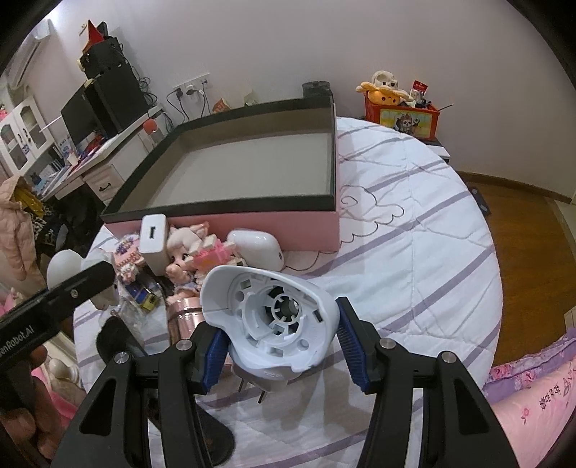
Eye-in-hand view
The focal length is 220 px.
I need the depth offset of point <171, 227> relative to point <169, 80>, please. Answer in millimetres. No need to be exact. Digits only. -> -687
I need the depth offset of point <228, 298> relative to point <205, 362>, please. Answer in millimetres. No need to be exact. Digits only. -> 23
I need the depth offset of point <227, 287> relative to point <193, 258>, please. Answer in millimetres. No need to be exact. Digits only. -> -64
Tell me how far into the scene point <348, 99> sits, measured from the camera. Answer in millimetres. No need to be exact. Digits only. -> 923
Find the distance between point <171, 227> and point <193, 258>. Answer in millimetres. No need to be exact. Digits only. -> 54
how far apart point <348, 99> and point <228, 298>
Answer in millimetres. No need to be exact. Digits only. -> 1193
